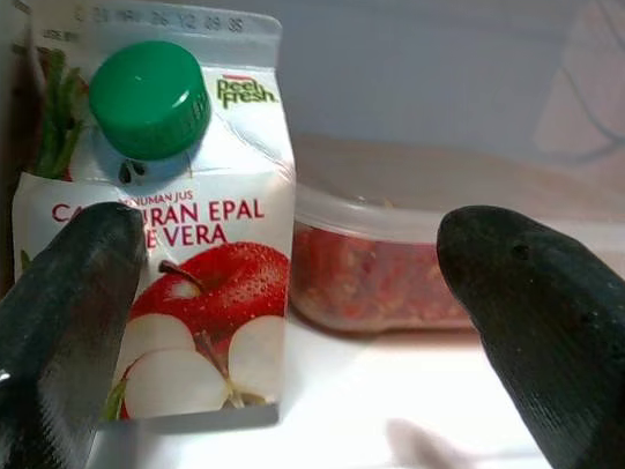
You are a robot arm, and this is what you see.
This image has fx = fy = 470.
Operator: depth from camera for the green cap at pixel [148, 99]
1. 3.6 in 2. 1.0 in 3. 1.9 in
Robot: 1
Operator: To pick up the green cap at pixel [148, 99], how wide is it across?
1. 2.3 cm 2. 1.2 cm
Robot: 1
